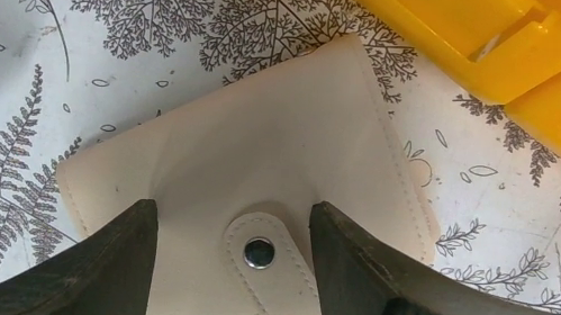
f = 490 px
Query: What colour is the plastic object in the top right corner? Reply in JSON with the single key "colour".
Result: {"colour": "yellow"}
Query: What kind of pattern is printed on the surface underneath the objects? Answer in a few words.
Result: dark leaves and fern-like sprigs
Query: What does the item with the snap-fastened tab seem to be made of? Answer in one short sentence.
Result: It seems to be made of leather or imitation leather.
